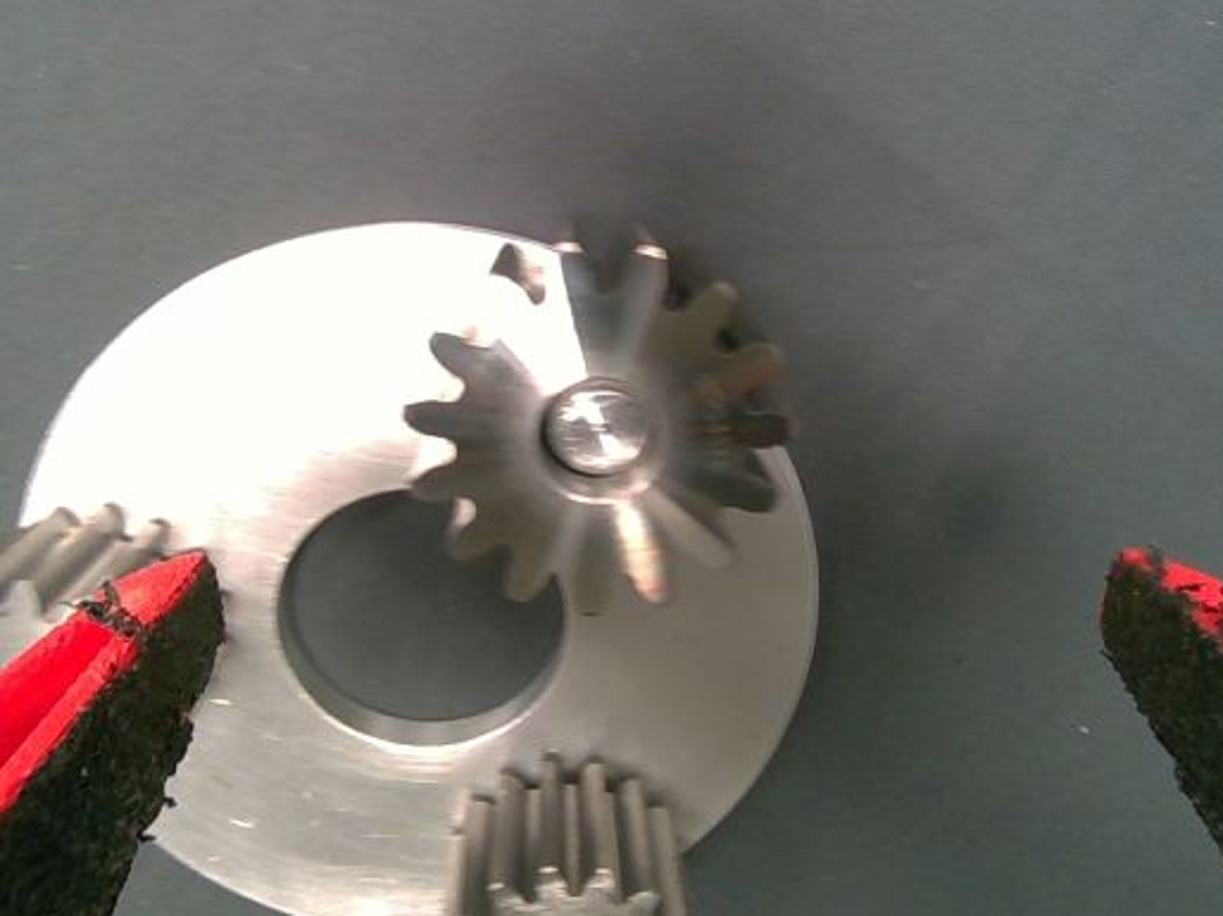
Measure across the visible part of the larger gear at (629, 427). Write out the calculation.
Real span ≈ 4.6 cm
Edges: (415, 427), (788, 427)
Span in the image = 788 - 415 = 373 px
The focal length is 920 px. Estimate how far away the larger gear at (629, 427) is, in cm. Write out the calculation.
Distance from the camera = focal length × real span / span in the image = 920 × 4.6 / 373 = 11.3 cm
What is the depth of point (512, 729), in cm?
16.4
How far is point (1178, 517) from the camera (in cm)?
16.6
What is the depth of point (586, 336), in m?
0.110
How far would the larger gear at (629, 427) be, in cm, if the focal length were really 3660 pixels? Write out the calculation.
Distance from the camera = focal length × real span / span in the image = 3660 × 4.6 / 373 = 45.1 cm
